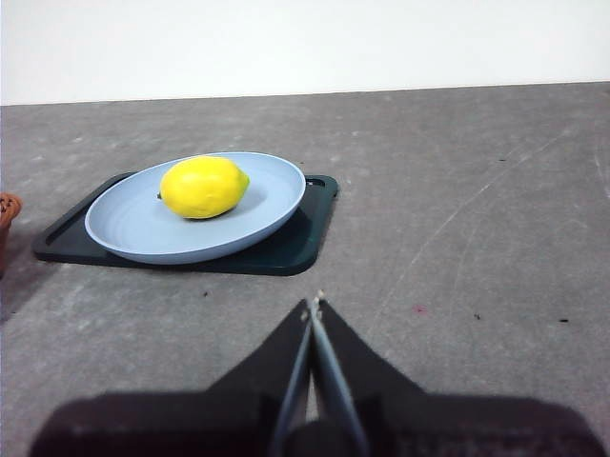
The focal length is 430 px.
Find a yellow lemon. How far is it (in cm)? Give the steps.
Position in the image: (202, 186)
Edges: (160, 187), (247, 187)
Apparent span = 247 − 160 = 87 px
Actual span ≈ 7.8 cm
Depth = focal length × actual span ÷ apparent span = 430 × 7.8 ÷ 87 = 38.6 cm
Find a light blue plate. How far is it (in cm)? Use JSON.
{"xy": [134, 226], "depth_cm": 41.4}
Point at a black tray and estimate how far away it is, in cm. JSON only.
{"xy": [284, 254], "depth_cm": 36.2}
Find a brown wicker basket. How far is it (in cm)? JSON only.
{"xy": [11, 204], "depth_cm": 35.9}
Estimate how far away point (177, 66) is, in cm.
80.3
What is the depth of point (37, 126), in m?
0.757
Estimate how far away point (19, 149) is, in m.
0.662
